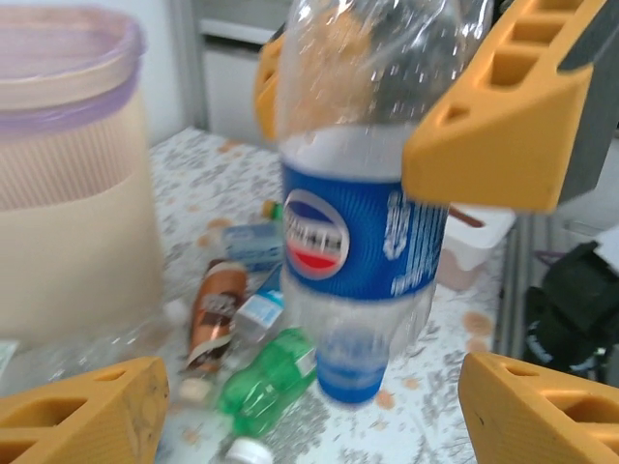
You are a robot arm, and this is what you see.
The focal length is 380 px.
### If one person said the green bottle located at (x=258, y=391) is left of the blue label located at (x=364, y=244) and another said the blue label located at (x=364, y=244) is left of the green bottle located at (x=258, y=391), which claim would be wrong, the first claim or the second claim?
the second claim

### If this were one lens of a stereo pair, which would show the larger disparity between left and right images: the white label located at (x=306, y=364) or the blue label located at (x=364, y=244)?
the blue label

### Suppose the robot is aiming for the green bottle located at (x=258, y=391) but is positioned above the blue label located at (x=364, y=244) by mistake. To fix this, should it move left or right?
left

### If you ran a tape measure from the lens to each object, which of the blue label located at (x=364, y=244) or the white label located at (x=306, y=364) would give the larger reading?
the white label

